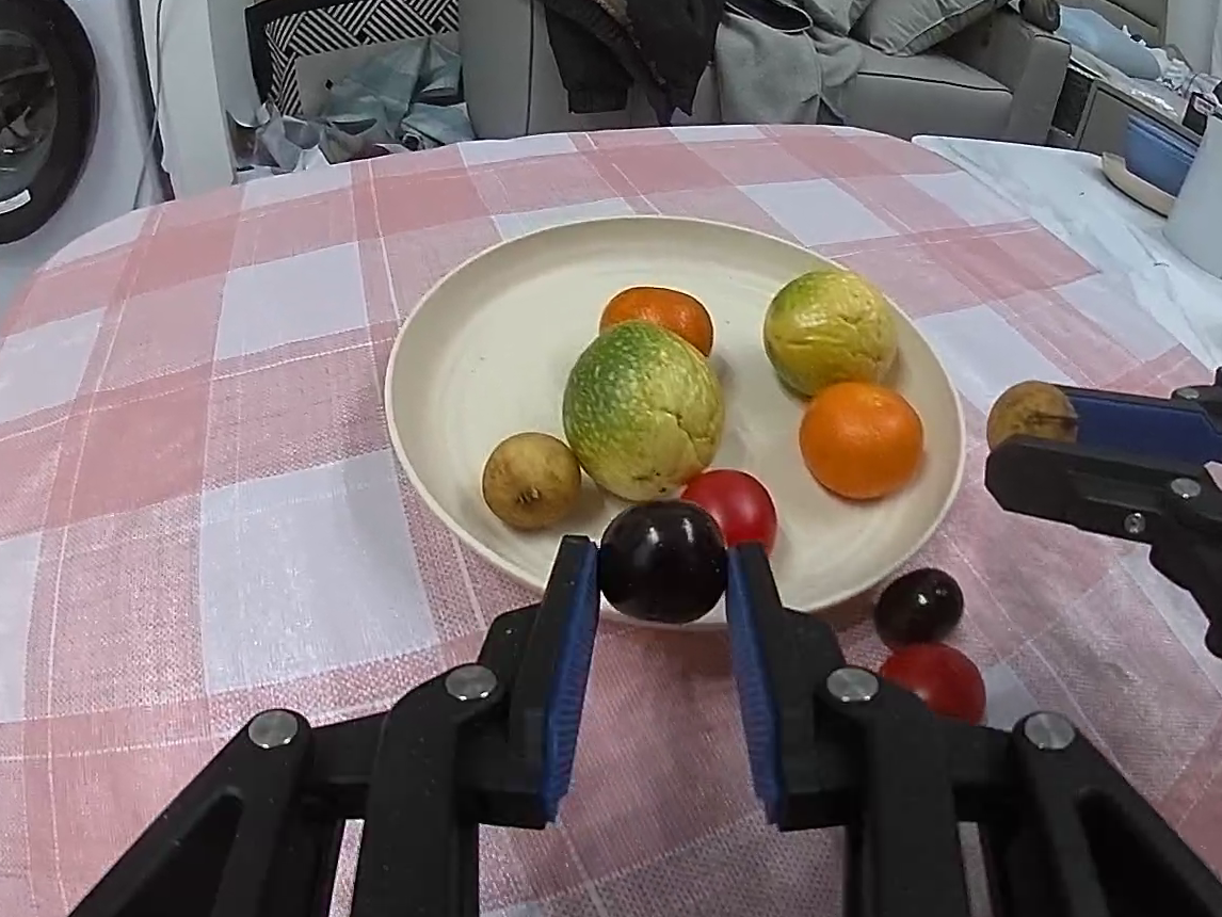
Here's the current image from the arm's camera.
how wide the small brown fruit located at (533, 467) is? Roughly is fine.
3 cm
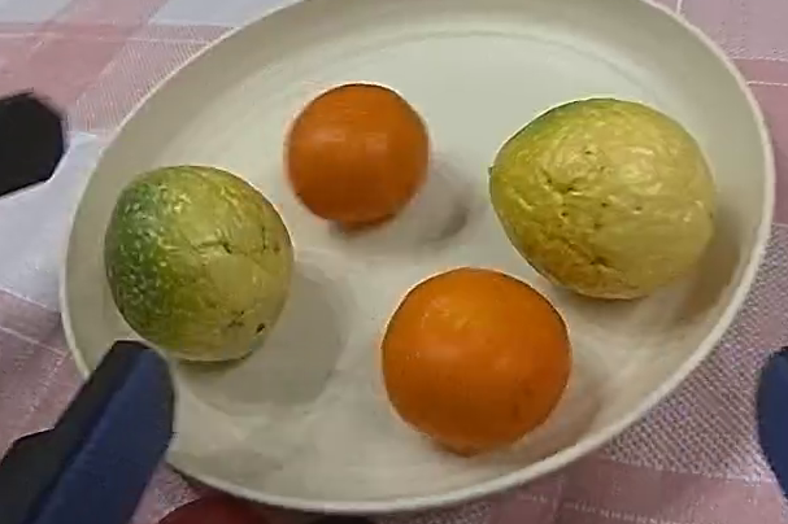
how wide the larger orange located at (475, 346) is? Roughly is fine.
4 cm
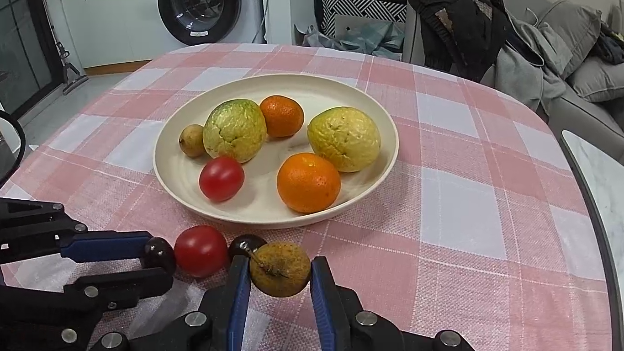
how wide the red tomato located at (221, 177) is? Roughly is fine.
3 cm
